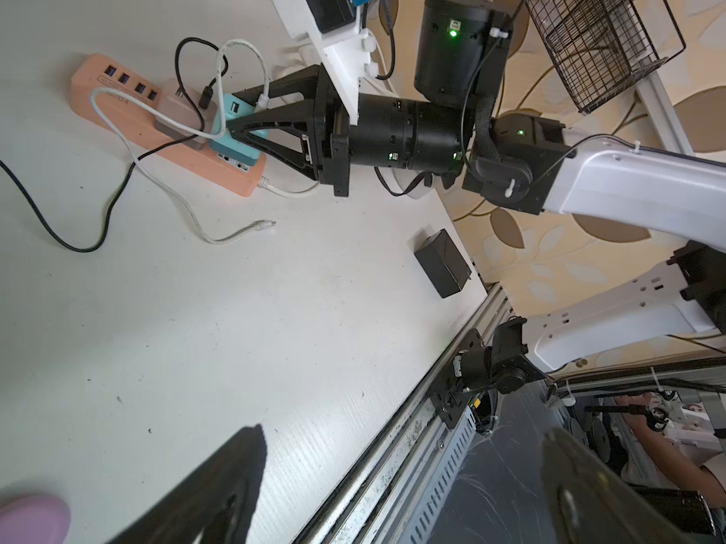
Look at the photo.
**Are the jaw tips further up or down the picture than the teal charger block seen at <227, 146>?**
Down.

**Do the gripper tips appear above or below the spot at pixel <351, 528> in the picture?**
Above.

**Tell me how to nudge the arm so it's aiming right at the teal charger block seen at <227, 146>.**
17.4cm left, 5.5cm up.

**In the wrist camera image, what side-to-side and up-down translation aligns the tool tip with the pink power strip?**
26.8cm left, 11.5cm up.

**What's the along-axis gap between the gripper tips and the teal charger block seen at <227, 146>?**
25.9cm.

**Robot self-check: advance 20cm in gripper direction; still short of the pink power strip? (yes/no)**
Yes.

